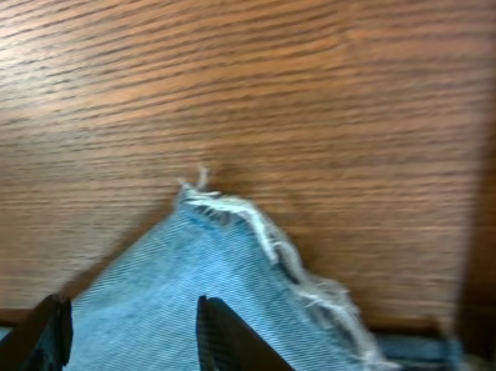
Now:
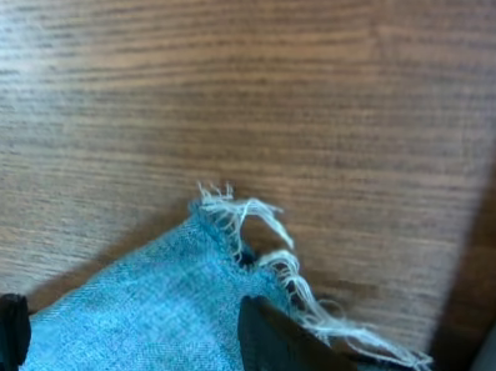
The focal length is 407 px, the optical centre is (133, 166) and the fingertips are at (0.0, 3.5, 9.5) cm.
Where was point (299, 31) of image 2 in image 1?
[273, 47]
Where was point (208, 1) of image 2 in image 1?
[186, 32]
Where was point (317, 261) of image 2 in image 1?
[329, 259]
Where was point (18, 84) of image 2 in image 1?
[29, 130]
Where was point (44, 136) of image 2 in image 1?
[59, 173]
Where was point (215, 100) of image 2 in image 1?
[207, 120]
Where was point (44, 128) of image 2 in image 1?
[58, 166]
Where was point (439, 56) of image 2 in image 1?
[410, 51]
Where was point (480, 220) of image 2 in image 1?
[481, 201]
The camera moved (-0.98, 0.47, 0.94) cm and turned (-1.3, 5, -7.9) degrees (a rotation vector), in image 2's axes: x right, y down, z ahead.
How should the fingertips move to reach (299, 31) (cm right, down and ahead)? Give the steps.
In image 1: (273, 47)
Lens distortion: small
Corrected for the turn = (273, 47) rotated by (1.3, -5, 7.9) degrees = (250, 58)
Parallax in x = 250 − 299 = -49 px
Pixels from centre = 250 − 133 = 117 px
Depth = (focal length × move right − pixels from centre × move ahead) / parallax = (407 × (-0.98) − 117 × 0.94) / (-49) = (-398.86 − 109.98) / (-49) = -508.84 / (-49) = 10.4 cm
Right of the camera = (x − centre x) × depth / focal length = (299 − 133) × 10.4 / 407 = 4.2 cm
Down from the camera = (y − centre y) × depth / focal length = (31 − 166) × 10.4 / 407 = -3.4 cm
Offset = (right, down, depth) − fingertips = (4.2, -3.4, 10.4) − (0.0, 3.5, 9.5) = (4.2, -6.9, 0.9) cm
Is that point where the fingertips would close? no
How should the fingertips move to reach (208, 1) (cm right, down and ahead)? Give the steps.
In image 1: (186, 32)
Lens distortion: small
Corrected for the turn = (186, 32) rotated by (1.3, -5, 7.9) degrees = (169, 29)
Parallax in x = 169 − 208 = -39 px
Pixels from centre = 169 − 133 = 36 px
Depth = (focal length × move right − pixels from centre × move ahead) / parallax = (407 × (-0.98) − 36 × 0.94) / (-39) = (-398.86 − 33.84) / (-39) = -432.7 / (-39) = 11.1 cm
Right of the camera = (x − centre x) × depth / focal length = (208 − 133) × 11.1 / 407 = 2.0 cm
Down from the camera = (y − centre y) × depth / focal length = (1 − 166) × 11.1 / 407 = -4.5 cm
Offset = (right, down, depth) − fingertips = (2.0, -4.5, 11.1) − (0.0, 3.5, 9.5) = (2.0, -8.0, 1.6) cm
Is that point where the fingertips would close? no
